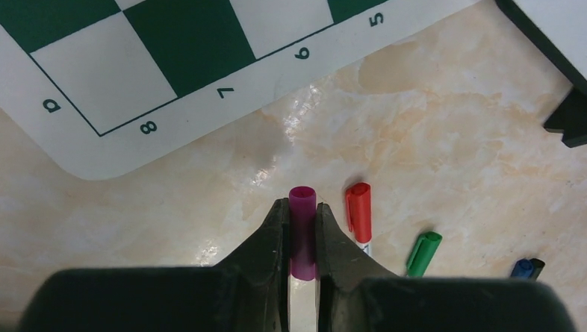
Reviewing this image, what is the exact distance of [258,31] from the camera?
0.13m

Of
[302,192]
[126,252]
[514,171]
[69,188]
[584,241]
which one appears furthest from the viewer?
[584,241]

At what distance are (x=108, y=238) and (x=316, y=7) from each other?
0.15m

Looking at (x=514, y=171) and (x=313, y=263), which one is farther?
(x=514, y=171)

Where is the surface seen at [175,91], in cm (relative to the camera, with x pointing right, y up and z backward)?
(-5.0, 3.1, -13.7)

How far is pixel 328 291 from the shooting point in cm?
6.8

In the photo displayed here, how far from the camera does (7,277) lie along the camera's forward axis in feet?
0.53

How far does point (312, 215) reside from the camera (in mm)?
125

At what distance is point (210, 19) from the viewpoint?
0.13m

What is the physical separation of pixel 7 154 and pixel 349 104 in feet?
0.49

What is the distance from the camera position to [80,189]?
14.8 cm

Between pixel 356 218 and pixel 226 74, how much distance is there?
11.1 centimetres

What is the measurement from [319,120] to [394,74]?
4.4 centimetres

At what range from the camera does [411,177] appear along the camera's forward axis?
19.9cm

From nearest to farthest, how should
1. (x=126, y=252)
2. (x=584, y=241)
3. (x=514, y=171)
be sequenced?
(x=126, y=252), (x=514, y=171), (x=584, y=241)

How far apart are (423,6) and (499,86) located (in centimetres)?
7.5

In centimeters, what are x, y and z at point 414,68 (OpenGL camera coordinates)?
(6.1, 4.9, -16.1)

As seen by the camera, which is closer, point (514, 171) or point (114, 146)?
point (114, 146)

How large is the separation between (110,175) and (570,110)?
0.26 metres

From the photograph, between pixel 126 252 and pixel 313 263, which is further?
pixel 126 252

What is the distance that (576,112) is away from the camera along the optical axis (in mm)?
191

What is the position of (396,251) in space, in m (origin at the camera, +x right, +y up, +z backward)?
(0.075, -0.063, -0.232)

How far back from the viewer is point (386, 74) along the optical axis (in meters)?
0.16
